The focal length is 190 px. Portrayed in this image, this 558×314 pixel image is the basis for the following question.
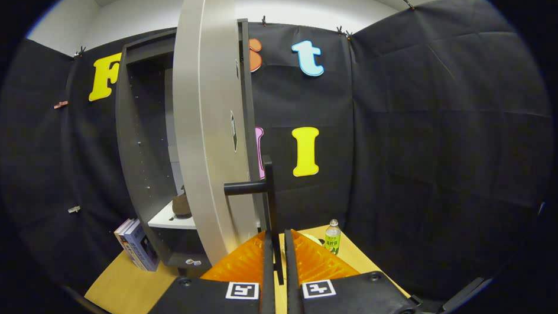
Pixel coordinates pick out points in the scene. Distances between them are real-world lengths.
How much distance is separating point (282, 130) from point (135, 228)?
909 millimetres

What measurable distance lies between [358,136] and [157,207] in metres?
1.142

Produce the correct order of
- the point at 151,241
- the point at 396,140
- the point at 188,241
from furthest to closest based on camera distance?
the point at 396,140 → the point at 188,241 → the point at 151,241

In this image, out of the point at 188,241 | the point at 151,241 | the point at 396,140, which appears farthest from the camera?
the point at 396,140

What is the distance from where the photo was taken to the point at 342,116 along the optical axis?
1135 millimetres

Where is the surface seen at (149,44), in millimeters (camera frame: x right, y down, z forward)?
(-383, -378, 380)

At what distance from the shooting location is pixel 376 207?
1.053 m

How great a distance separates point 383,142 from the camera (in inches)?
38.16

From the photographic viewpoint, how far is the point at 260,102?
1003 mm

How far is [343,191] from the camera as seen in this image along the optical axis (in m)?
1.219

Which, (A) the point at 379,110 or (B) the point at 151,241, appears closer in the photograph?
(B) the point at 151,241

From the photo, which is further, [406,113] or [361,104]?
[361,104]

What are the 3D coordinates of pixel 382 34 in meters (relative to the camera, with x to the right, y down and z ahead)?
(0.587, -0.778, 0.752)

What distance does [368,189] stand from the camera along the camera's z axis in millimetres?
1114

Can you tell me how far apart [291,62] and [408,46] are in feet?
2.215

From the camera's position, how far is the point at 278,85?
3.315ft

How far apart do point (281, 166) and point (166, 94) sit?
73.1cm

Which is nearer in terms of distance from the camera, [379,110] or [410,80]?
[410,80]

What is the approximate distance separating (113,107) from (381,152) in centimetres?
150.4

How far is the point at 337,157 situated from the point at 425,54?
0.861 meters

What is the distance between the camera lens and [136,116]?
46.4 centimetres

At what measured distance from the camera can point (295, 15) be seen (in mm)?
1004

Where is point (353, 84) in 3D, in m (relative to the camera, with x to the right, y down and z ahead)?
(0.494, -0.547, 1.134)
